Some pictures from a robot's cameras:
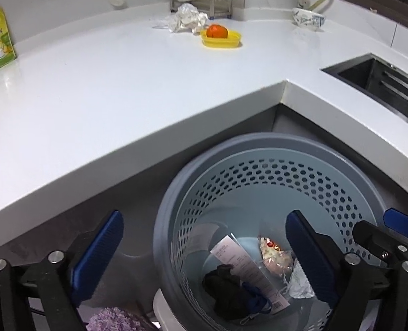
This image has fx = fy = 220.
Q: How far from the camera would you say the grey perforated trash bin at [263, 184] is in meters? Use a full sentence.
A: The depth of the grey perforated trash bin at [263, 184] is 0.331 m.
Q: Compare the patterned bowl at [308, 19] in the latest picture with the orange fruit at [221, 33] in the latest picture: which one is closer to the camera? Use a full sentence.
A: Comparing the patterned bowl at [308, 19] in the latest picture and the orange fruit at [221, 33] in the latest picture, the smaller distance from the camera belongs to the orange fruit.
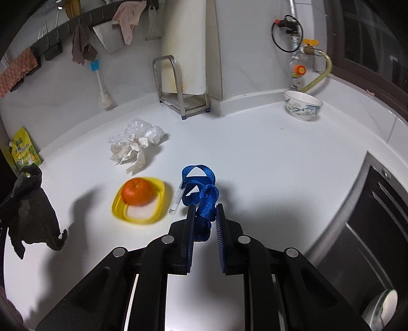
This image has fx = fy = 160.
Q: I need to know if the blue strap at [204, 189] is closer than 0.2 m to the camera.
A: yes
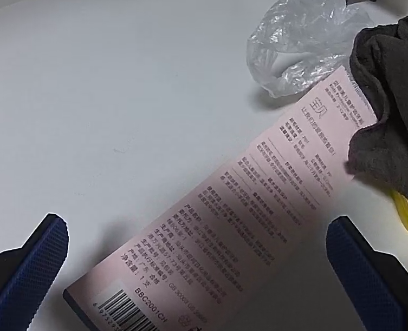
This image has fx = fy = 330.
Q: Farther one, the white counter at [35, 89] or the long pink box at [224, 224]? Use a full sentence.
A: Of the white counter at [35, 89] and the long pink box at [224, 224], the one sitting further away is the white counter.
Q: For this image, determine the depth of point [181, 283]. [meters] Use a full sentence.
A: The distance between the lens and point [181, 283] is 0.133 m.
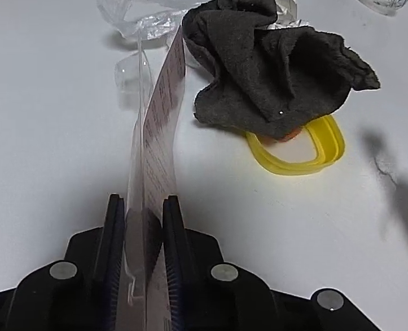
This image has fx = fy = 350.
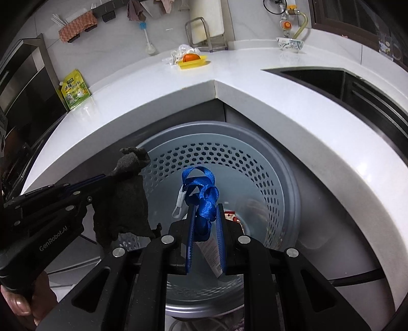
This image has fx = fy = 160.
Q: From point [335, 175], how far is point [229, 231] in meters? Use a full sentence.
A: distance from point [335, 175] to point [229, 231] is roughly 0.098 m
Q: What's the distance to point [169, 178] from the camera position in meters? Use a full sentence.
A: From the look of it, point [169, 178] is 0.312 m from the camera.
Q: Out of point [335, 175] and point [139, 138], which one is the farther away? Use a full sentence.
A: Between point [335, 175] and point [139, 138], the object deeper in the scene is point [139, 138].
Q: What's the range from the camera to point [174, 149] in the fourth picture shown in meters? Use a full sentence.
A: Point [174, 149] in the fourth picture shown sits 0.210 m from the camera.
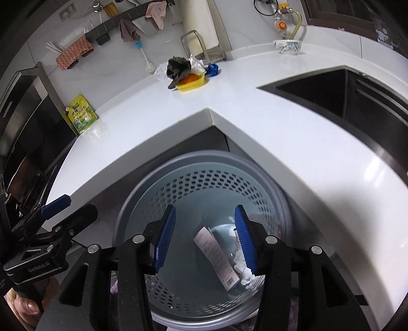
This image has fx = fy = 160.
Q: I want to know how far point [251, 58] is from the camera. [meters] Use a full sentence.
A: Looking through the camera, point [251, 58] is about 0.431 m away.
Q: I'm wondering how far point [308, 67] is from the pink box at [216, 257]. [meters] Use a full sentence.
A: In the real scene, the pink box at [216, 257] and point [308, 67] are separated by 0.541 m, point to point.
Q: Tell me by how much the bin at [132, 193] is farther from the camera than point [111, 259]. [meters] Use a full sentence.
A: From the camera, the bin at [132, 193] is more distant than point [111, 259] by 0.194 m.
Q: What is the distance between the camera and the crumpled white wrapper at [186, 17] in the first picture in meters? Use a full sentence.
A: Relative to the camera, the crumpled white wrapper at [186, 17] in the first picture sits at a depth of 0.383 m.
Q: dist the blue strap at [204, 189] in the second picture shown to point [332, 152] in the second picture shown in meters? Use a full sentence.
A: The 3D distance between the blue strap at [204, 189] in the second picture shown and point [332, 152] in the second picture shown comes to 0.300 m.
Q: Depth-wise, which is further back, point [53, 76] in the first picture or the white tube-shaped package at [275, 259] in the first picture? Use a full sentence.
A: When point [53, 76] in the first picture and the white tube-shaped package at [275, 259] in the first picture are compared by camera distance, the farther is the white tube-shaped package at [275, 259] in the first picture.
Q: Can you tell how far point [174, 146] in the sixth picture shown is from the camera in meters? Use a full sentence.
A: From the lens, point [174, 146] in the sixth picture shown is about 0.268 m away.
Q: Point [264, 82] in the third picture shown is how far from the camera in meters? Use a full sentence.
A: Point [264, 82] in the third picture shown has a depth from the camera of 0.169 m.
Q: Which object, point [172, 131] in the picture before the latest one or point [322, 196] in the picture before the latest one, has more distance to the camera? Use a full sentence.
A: As for point [172, 131] in the picture before the latest one and point [322, 196] in the picture before the latest one, the farther away is point [172, 131] in the picture before the latest one.
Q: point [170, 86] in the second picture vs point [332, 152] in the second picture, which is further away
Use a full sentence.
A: Between point [332, 152] in the second picture and point [170, 86] in the second picture, the one that lies farther from the camera is point [170, 86] in the second picture.
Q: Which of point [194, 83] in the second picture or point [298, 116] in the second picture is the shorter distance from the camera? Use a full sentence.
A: For point [194, 83] in the second picture versus point [298, 116] in the second picture, closer to the camera is point [194, 83] in the second picture.
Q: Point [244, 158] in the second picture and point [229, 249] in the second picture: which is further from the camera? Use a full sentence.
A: Given point [244, 158] in the second picture and point [229, 249] in the second picture, the farther one from the lens is point [244, 158] in the second picture.
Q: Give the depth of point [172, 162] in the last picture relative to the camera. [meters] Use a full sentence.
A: Seen from the camera, point [172, 162] in the last picture lies at a depth of 0.271 m.
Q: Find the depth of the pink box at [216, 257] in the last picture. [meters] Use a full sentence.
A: The depth at the pink box at [216, 257] in the last picture is 0.345 m.
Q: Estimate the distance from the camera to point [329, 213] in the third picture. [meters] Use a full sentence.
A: The distance from the camera to point [329, 213] in the third picture is 0.166 m.
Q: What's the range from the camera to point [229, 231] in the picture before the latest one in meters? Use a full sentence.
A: The range from the camera to point [229, 231] in the picture before the latest one is 0.087 m.
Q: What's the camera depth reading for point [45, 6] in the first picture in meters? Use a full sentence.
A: From the lens, point [45, 6] in the first picture is about 0.381 m away.
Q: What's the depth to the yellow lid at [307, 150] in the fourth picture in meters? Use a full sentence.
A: The depth at the yellow lid at [307, 150] in the fourth picture is 0.240 m.
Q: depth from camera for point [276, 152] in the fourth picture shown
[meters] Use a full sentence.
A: Seen from the camera, point [276, 152] in the fourth picture shown lies at a depth of 0.231 m.
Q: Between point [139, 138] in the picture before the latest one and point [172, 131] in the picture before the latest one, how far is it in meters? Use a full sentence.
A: The vector from point [172, 131] in the picture before the latest one to point [139, 138] in the picture before the latest one has a length of 0.057 m.
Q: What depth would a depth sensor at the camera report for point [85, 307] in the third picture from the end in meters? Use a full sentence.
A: The depth of point [85, 307] in the third picture from the end is 0.072 m.
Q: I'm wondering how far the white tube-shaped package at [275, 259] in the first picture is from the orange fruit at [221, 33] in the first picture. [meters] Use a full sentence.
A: The estimated distance from the white tube-shaped package at [275, 259] in the first picture to the orange fruit at [221, 33] in the first picture is 0.430 m.
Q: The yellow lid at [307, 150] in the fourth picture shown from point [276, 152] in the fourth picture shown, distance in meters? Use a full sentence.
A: The yellow lid at [307, 150] in the fourth picture shown and point [276, 152] in the fourth picture shown sit about 0.026 m from each other.
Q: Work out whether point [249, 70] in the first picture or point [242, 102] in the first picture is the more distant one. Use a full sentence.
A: In terms of distance to the camera, between point [249, 70] in the first picture and point [242, 102] in the first picture the larger belongs to point [249, 70] in the first picture.
